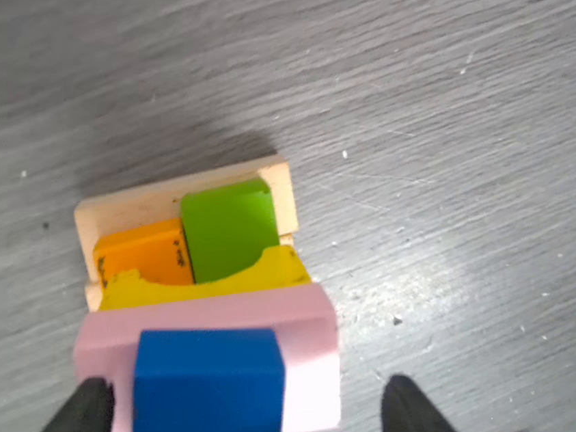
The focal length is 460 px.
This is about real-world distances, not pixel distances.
A straight line from point (551, 128) to point (203, 238) would be 0.149 metres long.
Given point (548, 29) and point (165, 87), the farther one from the lens is point (548, 29).
Ranking point (516, 58) and point (203, 238) by depth, the farther comes out as point (516, 58).
Of point (384, 21) and point (551, 128), nearest the camera position is point (384, 21).
